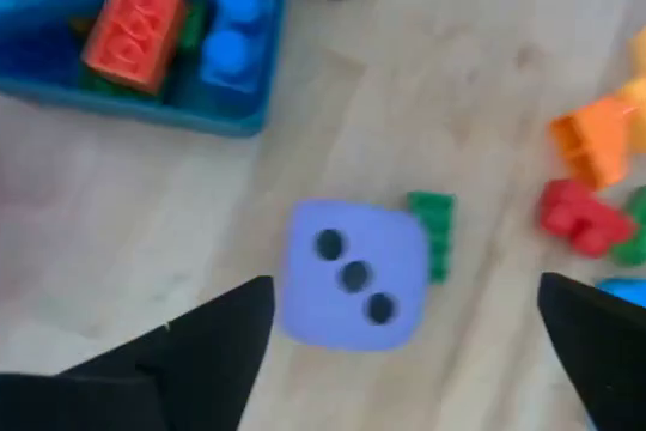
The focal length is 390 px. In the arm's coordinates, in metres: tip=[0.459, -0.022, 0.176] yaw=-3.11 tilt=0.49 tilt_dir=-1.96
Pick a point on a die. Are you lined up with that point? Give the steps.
Die: pixel (352, 275)
Where the gripper would land: (350, 273)
Error right in the image ~ 0.002 m
Error up in the image ~ -0.001 m
Image right, in the arm's axes = (cos(yaw), sin(yaw)) = (cos(-3.11), sin(-3.11)) = (-1.000, -0.032)
Image up, in the arm's axes = (-sin(yaw), cos(yaw)) = (0.032, -1.000)
Move = error right * image right + error up * image up = 0.002 * (-1.000, -0.032) + (-0.001) * (0.032, -1.000) = (-0.002, 0.001) m
Goal = tip + move = (0.459, -0.022) + (-0.002, 0.001) = (0.457, -0.021) m
Distance to move = sqrt((-0.002)**2 + 0.001**2) = 0.002 m
Lined up (within 0.02 m)? 0.002 < 0.02, so yes
